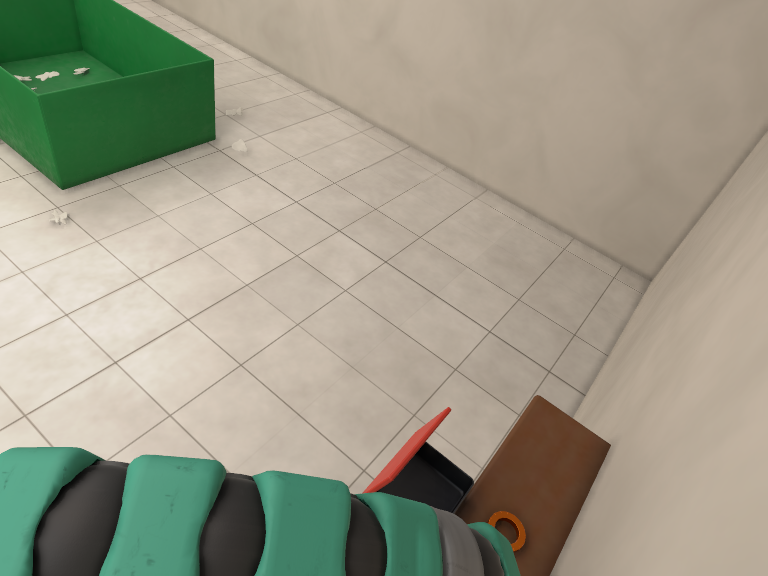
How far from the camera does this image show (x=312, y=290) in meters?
2.264

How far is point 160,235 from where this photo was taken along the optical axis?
7.603ft

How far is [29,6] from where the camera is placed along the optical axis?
3009 mm

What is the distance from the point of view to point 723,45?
7.148ft

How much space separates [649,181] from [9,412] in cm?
285.0

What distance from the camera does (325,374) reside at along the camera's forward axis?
1960mm

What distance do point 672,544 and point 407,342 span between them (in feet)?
5.537

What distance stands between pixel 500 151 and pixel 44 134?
2.288 meters

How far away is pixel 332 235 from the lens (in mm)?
2565

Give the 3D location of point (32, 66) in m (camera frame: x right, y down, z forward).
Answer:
(-2.113, -1.332, 3.108)

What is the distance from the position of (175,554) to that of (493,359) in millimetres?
2007

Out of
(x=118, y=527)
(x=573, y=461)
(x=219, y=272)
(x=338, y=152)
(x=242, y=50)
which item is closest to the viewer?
(x=118, y=527)

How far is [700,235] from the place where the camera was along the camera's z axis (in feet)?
6.585

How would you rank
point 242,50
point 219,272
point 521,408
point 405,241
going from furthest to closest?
1. point 242,50
2. point 405,241
3. point 219,272
4. point 521,408

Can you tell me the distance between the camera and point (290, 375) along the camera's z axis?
192.5 centimetres

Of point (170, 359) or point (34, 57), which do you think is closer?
point (170, 359)

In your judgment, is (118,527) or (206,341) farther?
(206,341)

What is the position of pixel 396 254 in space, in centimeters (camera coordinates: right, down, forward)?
(6.2, -16.6, 256.0)

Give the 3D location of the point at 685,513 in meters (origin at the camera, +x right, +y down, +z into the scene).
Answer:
(0.290, 0.217, 0.497)

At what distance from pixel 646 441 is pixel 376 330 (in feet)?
4.736

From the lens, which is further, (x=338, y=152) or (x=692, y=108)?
(x=338, y=152)

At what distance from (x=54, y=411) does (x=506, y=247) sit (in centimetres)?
214.9

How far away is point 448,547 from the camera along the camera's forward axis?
1.192 ft
